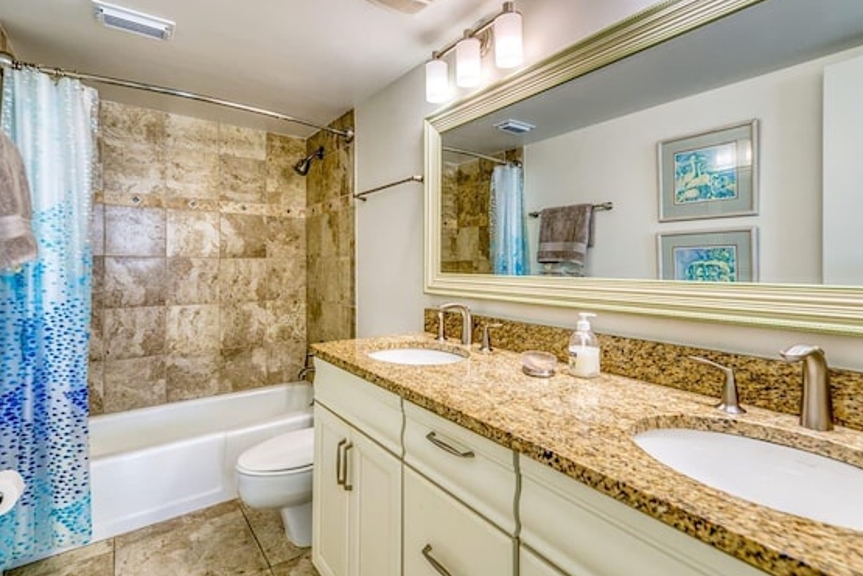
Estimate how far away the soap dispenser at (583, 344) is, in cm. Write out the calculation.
Edges: (584, 311), (583, 377)
Physical size ≈ 18.8 cm
Size in the image = √((584 − 583)² + (377 − 311)²) = 66 px
Focal length ≈ 400 px
Distance = focal length × physical size / size in the image = 400 × 18.8 / 66 = 113.9 cm
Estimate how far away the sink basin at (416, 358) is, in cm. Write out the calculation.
Edges: (368, 356), (463, 356)
Physical size ≈ 38.2 cm
Size in the image = 463 − 368 = 95 px
Distance = focal length × physical size / size in the image = 400 × 38.2 / 95 = 160.8 cm
